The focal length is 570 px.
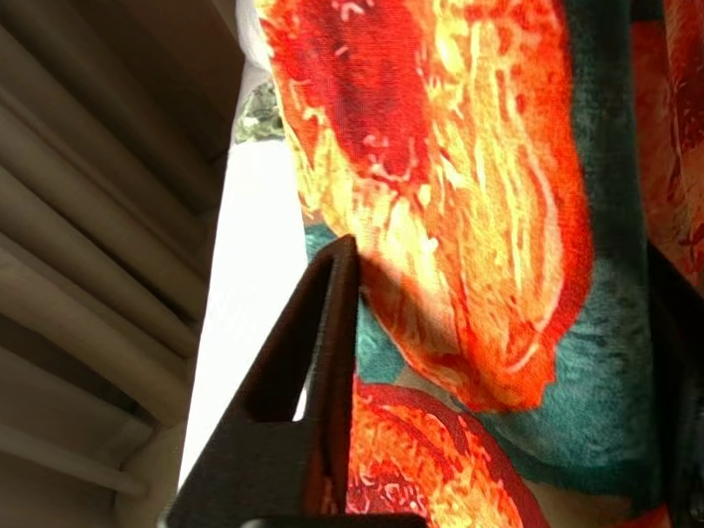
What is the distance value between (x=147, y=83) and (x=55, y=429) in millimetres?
1171

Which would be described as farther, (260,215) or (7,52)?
(7,52)

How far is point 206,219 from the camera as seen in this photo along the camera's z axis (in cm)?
205.6

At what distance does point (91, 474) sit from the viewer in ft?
4.451

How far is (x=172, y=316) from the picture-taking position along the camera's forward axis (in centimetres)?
165.1

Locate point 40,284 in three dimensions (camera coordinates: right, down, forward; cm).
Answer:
(-63.1, 4.3, 123.9)

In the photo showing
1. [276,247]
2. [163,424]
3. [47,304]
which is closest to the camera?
[276,247]

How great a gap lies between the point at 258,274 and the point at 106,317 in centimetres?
64.3

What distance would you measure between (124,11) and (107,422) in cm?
129.1

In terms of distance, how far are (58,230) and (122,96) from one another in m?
0.616

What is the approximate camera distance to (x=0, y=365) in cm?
120.9

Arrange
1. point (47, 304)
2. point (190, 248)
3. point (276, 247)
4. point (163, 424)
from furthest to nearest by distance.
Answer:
point (190, 248), point (163, 424), point (47, 304), point (276, 247)

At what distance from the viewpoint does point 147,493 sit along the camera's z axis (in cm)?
139.4

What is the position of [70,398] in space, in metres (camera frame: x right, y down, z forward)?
(-0.622, 0.302, 1.341)

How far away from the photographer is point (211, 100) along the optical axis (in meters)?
2.183

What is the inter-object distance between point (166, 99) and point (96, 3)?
0.339 meters

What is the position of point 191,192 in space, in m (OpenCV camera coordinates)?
(-0.543, -0.245, 2.024)

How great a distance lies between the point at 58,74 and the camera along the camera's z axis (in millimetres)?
1635

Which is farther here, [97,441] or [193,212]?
[193,212]

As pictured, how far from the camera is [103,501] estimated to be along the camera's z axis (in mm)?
1420

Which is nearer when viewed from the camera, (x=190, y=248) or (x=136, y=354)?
(x=136, y=354)

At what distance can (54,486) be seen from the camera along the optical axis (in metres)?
1.291

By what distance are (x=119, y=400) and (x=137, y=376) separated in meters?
0.122
